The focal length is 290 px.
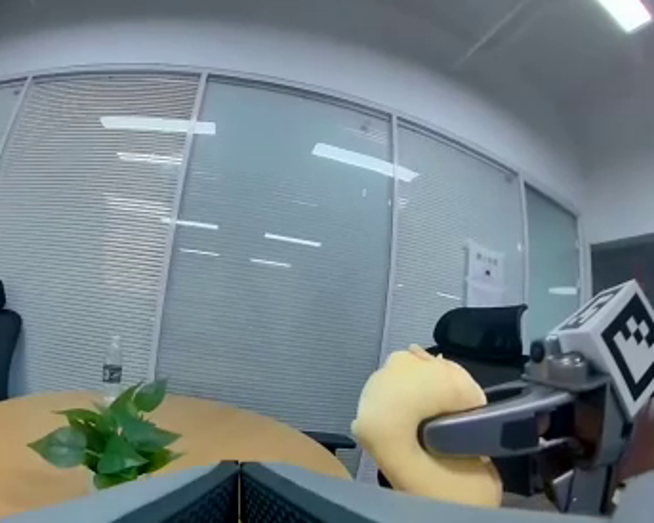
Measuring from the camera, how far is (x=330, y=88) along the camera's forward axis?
1.732 meters

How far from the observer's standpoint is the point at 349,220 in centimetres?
157.7

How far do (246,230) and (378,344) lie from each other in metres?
0.881

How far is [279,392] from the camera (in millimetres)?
1256

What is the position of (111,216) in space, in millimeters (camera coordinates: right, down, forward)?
(-1020, -269, 1163)

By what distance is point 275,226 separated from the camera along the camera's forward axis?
1.430 m

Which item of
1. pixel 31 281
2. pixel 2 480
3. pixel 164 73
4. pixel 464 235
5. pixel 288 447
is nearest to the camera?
pixel 2 480

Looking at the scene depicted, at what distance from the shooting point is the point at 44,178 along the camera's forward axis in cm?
107.1

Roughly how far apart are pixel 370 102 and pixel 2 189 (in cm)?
221.7

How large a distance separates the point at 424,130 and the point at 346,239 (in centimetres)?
100.7

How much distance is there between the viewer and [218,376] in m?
1.173

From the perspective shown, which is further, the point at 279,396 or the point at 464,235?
the point at 464,235

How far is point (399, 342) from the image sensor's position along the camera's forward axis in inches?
60.11

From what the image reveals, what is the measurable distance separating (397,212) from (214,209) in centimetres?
99.0

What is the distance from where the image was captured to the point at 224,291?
1272mm

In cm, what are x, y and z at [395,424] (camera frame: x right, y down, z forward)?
(5.5, 11.4, 19.3)

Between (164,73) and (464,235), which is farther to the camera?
(464,235)

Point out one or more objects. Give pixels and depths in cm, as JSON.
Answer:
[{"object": "plant", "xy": [111, 430], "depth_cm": 27.4}]
